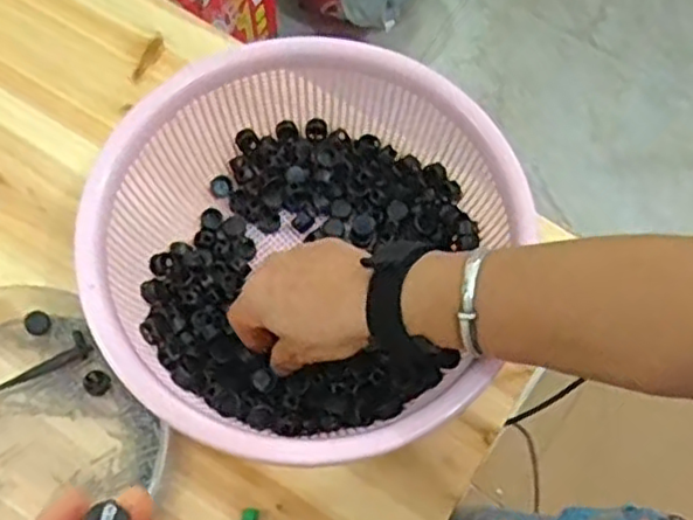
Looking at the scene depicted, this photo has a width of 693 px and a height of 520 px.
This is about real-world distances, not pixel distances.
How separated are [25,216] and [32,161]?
0.046 m

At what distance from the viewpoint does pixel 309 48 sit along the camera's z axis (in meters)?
0.508

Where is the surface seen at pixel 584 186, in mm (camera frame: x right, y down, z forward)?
(460, -142, 1499)

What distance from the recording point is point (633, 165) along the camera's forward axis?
5.060ft

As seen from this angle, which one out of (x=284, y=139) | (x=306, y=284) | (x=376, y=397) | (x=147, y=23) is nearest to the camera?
(x=306, y=284)

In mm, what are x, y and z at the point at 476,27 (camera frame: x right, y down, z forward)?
(269, -482, 1614)

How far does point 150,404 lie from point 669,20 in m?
1.528

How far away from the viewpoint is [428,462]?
0.535 meters

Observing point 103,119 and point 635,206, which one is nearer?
point 103,119

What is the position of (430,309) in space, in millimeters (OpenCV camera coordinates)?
(44, 25, 404)

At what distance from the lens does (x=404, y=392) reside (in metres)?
0.521

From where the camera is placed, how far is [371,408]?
1.725ft

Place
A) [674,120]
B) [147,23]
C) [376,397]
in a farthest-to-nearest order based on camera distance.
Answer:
[674,120], [147,23], [376,397]

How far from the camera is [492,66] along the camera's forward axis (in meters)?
1.604

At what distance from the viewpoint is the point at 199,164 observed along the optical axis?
1.933ft

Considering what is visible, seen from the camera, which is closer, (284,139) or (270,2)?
(284,139)

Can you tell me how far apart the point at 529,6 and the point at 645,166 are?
40.8 cm

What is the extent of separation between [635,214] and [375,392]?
1.103 meters

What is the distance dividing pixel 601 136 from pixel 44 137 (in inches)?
47.35

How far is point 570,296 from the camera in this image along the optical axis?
368 mm

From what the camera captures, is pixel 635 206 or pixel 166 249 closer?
pixel 166 249

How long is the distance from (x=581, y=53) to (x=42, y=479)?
4.555 feet

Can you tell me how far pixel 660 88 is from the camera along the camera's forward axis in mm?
1603
